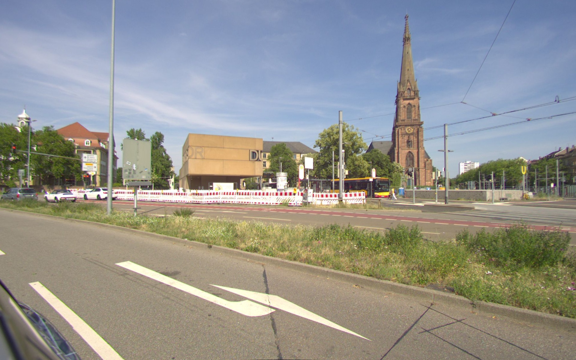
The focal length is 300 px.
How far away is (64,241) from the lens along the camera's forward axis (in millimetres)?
8051

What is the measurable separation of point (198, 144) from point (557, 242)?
34.3m

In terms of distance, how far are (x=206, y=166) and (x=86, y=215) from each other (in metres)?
21.5

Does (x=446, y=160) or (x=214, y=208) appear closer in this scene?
(x=214, y=208)

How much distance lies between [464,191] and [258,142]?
27.5m

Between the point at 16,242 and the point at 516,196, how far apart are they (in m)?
48.0

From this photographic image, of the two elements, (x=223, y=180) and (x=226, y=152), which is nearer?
(x=226, y=152)

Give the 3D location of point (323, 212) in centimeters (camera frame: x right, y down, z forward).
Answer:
(241, 192, 1787)

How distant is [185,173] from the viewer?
39992mm

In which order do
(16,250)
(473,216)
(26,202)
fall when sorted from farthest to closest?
1. (26,202)
2. (473,216)
3. (16,250)

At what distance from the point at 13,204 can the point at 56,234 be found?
18201mm

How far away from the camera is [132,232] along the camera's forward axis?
30.0 feet

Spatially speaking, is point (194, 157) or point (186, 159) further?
point (186, 159)

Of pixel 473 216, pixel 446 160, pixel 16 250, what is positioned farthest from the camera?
pixel 446 160

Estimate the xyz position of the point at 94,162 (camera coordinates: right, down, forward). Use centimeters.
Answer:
(-2686, -232, 4259)

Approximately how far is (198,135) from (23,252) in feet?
97.3

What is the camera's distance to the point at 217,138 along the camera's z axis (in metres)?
36.2

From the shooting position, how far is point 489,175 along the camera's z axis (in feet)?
109

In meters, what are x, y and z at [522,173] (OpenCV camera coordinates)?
(31.07, -0.74, 38.95)

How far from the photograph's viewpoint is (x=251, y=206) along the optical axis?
22802 mm

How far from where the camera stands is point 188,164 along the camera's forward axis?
34784 mm

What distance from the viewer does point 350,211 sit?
18.6 m

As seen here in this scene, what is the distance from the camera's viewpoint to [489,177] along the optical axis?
109 feet
